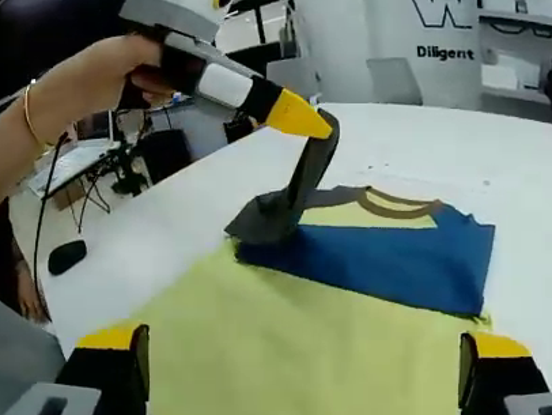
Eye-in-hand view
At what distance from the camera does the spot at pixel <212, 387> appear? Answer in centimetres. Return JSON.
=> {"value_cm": 21.8}
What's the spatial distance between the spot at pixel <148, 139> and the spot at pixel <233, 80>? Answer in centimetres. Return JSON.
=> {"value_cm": 271.6}
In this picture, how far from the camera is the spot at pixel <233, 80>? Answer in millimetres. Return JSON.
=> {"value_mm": 163}
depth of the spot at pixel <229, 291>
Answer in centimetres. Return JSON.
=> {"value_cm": 32.5}
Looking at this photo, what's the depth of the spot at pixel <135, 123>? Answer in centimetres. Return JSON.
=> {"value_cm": 439.7}
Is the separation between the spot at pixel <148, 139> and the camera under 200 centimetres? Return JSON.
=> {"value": false}
